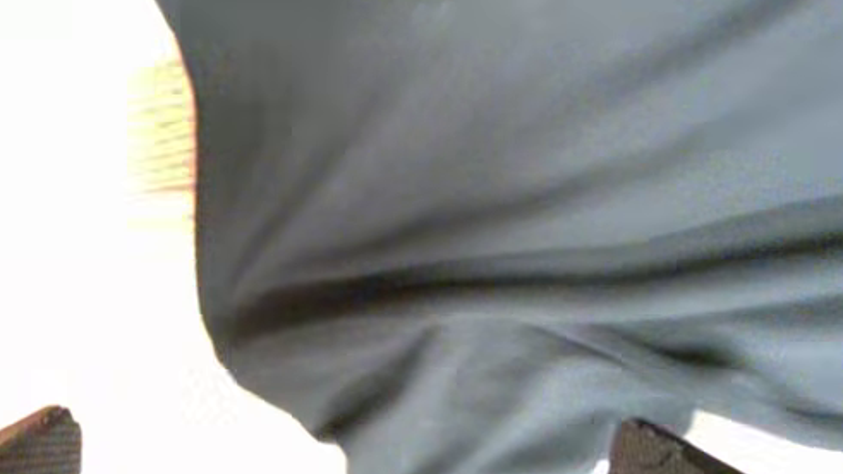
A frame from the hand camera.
the shirt located at [536, 188] L-R distance from jaws:
67 millimeters right
axial distance tip to the shirt located at [536, 188]:
116 millimeters
